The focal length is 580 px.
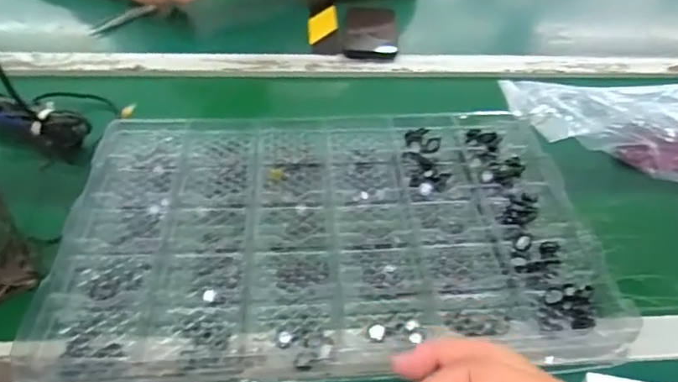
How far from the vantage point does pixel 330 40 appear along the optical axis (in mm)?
835

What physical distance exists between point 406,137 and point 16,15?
0.886 metres

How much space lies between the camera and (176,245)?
1.646ft

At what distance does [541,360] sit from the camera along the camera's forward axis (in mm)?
419

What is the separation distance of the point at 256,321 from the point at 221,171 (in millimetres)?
198

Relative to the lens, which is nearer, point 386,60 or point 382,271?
point 382,271

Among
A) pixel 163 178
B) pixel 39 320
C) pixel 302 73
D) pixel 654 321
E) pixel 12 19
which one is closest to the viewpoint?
pixel 39 320

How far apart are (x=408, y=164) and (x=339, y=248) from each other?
0.141m

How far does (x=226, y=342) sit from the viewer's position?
428 millimetres

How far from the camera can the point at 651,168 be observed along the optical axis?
2.034 feet

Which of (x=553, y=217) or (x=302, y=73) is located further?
(x=302, y=73)

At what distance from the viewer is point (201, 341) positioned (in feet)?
1.404

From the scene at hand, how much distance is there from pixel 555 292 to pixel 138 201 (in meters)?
0.379

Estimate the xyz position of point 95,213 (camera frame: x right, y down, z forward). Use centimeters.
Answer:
(-21.3, 2.0, 52.5)

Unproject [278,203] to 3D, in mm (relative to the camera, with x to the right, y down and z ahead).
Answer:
(-57, 12, 556)

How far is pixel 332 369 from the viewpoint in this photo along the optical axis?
42.0 cm

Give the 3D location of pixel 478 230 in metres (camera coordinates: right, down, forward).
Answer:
(0.126, 0.036, 0.517)

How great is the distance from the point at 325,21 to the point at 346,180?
0.384 metres

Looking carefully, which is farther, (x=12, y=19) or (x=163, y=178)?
(x=12, y=19)

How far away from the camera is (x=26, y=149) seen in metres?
0.698

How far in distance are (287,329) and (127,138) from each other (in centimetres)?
29.4

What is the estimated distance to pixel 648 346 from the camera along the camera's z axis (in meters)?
0.446

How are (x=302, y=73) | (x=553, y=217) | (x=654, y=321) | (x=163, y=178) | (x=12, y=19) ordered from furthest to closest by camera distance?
(x=12, y=19), (x=302, y=73), (x=163, y=178), (x=553, y=217), (x=654, y=321)
